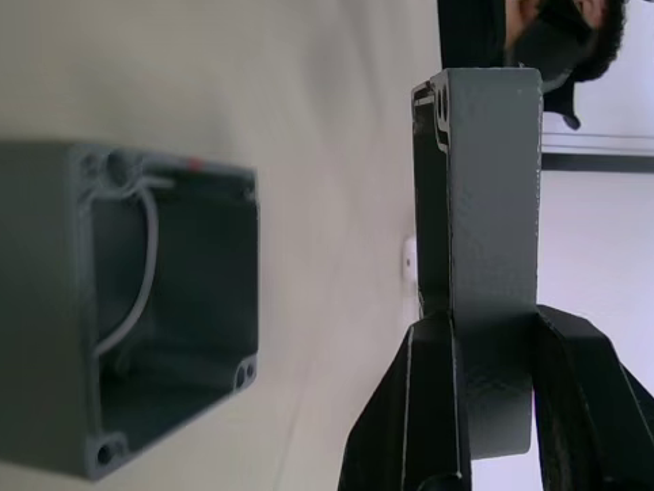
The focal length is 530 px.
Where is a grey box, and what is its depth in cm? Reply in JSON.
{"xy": [60, 228], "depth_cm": 10.8}
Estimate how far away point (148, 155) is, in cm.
12.9
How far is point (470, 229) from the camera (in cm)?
9.0
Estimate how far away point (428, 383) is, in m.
0.072
